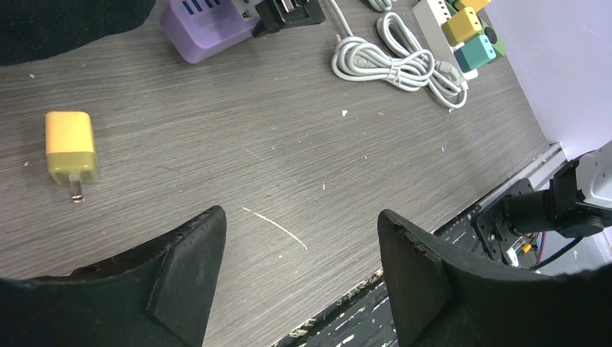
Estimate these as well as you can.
If something is placed just right of the yellow plug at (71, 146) in the picture, is it on the side of the yellow plug that faces the purple socket strip?
yes
If the left and right halves of the photo were swapped, would the yellow plug end up in the left half?
no
If y grows downward from the top of the photo, does the yellow plug have a smaller y than the purple socket strip?
no
